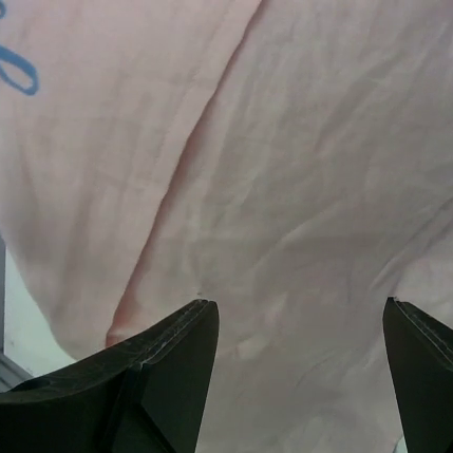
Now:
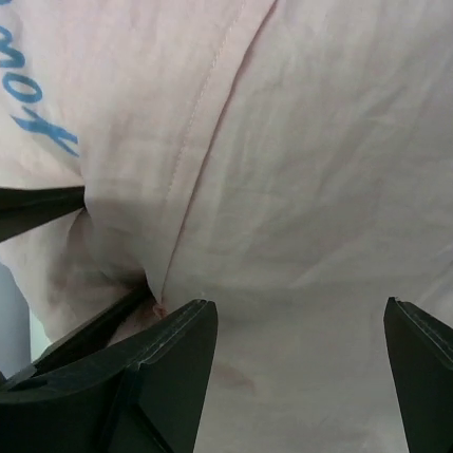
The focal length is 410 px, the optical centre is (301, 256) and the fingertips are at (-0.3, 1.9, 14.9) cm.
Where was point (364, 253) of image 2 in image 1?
[351, 211]
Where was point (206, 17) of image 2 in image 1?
out of view
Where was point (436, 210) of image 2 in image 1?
[418, 176]
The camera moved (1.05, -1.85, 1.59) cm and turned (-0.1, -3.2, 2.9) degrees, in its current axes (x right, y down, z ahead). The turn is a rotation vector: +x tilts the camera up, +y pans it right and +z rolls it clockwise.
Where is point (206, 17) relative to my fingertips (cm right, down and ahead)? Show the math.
Match in image 1: out of view, so can't triangulate
Depth by eye: about 15.3 cm
Right of the camera: about -3.6 cm
Down from the camera: about -9.2 cm
From the fingertips = (right, down, depth) - fingertips = (-3.6, -9.2, 15.3) - (-0.3, 1.9, 14.9) = (-3.3, -11.1, 0.4) cm
Between the fingers? no
